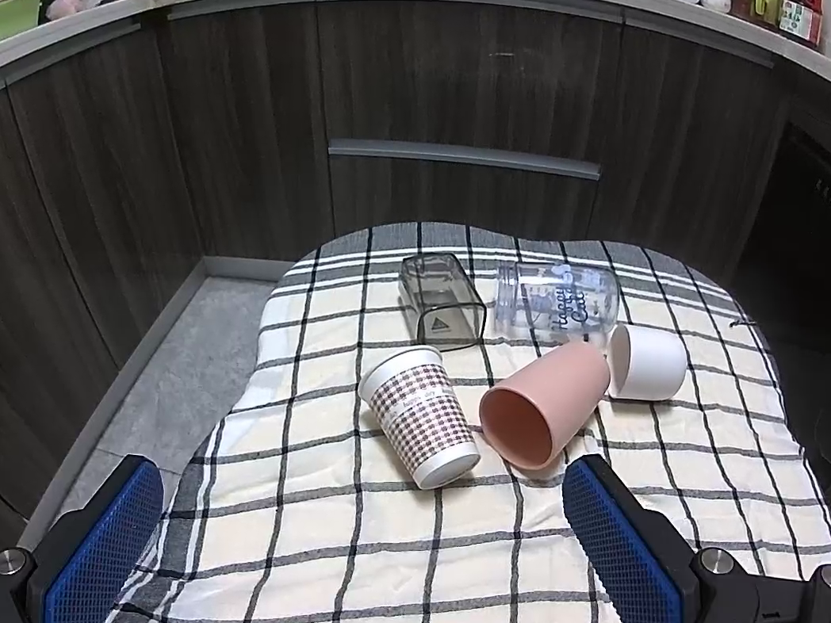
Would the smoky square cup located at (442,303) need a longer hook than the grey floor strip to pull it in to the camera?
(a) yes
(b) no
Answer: (b)
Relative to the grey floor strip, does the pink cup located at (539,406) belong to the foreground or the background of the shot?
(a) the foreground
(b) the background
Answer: (a)
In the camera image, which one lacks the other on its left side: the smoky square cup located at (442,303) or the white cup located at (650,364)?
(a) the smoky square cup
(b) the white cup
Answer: (a)
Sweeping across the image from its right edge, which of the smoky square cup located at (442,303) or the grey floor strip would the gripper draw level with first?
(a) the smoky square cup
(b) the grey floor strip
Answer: (a)
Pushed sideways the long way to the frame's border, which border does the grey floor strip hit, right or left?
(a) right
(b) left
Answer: (a)
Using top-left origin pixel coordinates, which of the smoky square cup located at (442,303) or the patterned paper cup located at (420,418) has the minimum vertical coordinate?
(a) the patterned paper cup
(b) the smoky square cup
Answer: (b)
